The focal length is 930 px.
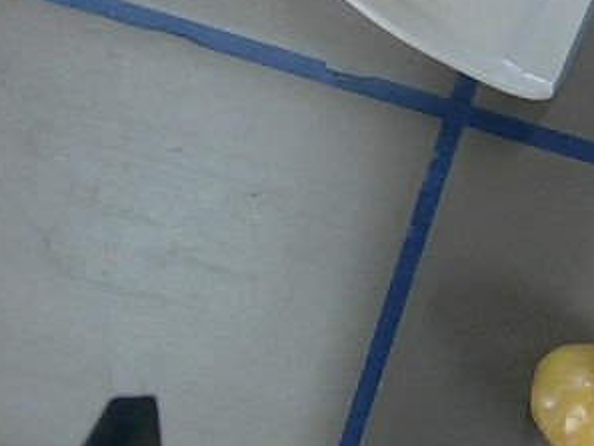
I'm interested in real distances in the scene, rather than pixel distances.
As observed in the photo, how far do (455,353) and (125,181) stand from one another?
0.175 metres

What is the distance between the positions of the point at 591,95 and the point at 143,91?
8.04 inches

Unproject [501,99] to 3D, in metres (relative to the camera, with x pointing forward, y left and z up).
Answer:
(0.416, -0.093, 0.057)

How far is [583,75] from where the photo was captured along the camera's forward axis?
1.347 feet

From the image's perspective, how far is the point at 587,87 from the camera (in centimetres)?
41.1

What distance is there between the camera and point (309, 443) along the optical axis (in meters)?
0.452

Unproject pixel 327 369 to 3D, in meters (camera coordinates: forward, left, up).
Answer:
(0.445, -0.015, -0.070)

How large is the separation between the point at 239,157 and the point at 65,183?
8.1cm

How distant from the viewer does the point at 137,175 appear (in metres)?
0.435

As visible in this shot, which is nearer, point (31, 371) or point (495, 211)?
point (495, 211)

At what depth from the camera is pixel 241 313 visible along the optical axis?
0.443m

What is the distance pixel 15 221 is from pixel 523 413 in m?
0.257

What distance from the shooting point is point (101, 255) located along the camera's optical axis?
0.443 meters

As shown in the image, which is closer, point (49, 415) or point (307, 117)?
point (307, 117)

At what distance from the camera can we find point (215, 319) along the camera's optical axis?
44.5 cm

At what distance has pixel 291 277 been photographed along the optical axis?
1.439 ft

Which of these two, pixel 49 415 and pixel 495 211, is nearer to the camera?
pixel 495 211

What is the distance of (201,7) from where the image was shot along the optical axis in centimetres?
42.0

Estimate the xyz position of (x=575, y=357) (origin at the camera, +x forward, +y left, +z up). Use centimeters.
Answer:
(41.6, -12.7, -6.1)

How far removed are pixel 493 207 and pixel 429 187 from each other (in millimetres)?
31

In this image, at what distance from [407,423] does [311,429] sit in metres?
0.047
